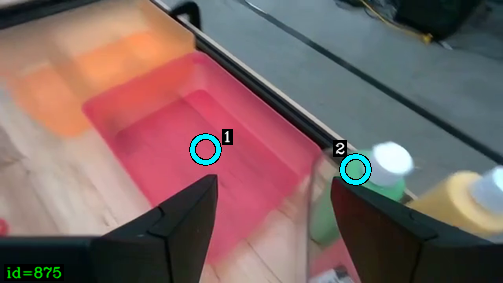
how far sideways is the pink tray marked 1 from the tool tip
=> 80 millimeters left.
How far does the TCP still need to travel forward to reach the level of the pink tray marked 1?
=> 249 millimeters.
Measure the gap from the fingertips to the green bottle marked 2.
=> 119 millimeters.
